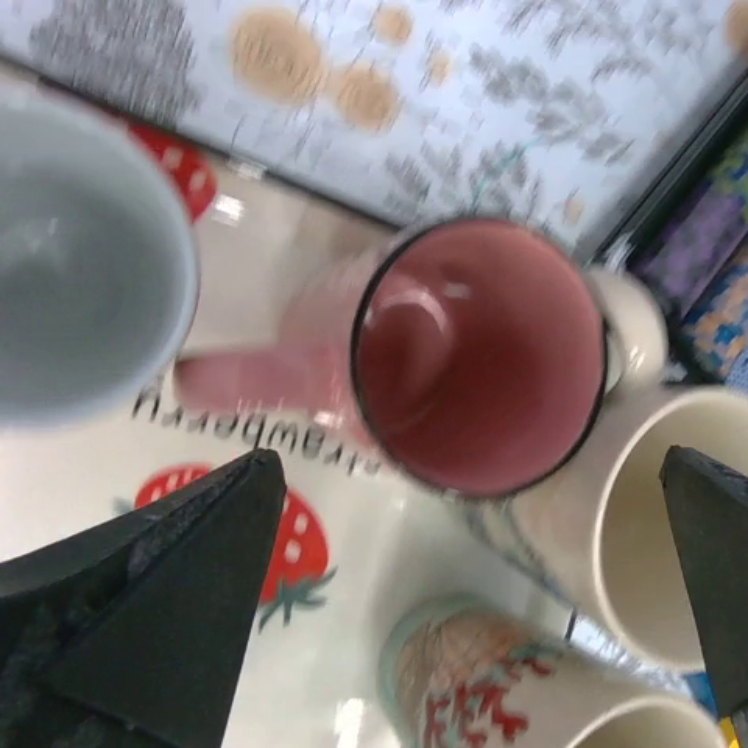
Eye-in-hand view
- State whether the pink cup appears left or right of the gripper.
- Left
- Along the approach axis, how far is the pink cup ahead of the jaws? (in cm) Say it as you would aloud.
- Thirteen centimetres
